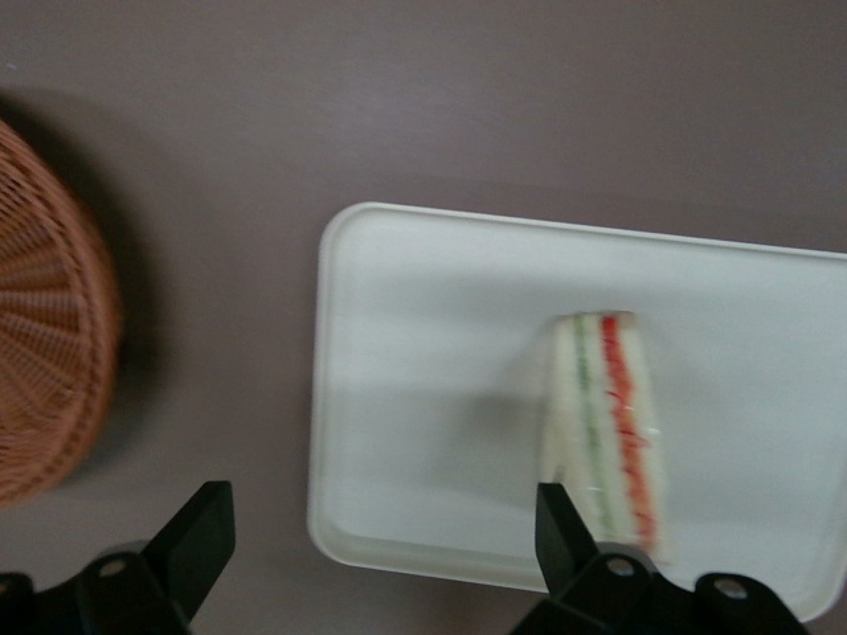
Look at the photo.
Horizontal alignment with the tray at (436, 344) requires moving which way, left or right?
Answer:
right
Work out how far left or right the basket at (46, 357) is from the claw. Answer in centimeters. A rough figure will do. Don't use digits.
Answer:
twenty-five centimetres left
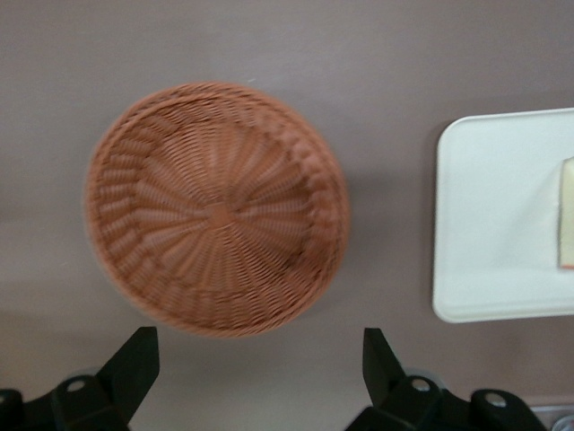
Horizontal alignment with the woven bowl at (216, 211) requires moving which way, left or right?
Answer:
left
